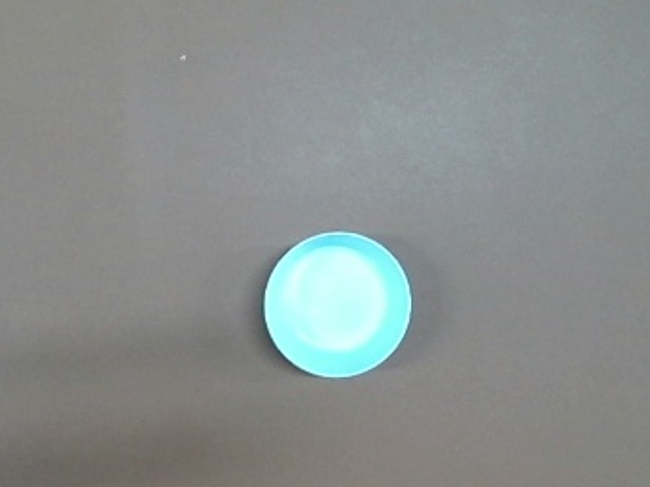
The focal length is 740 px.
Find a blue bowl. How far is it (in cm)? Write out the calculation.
Location: (336, 302)
Endpoints: (264, 304), (410, 304)
Size in pixels = 410 - 264 = 146 px
True size ~ 12.2 cm
Depth = focal length * true size / size in pixels = 740 * 12.2 / 146 = 61.8 cm
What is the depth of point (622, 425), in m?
0.65
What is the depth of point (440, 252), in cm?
63.1
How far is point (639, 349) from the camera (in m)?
0.64
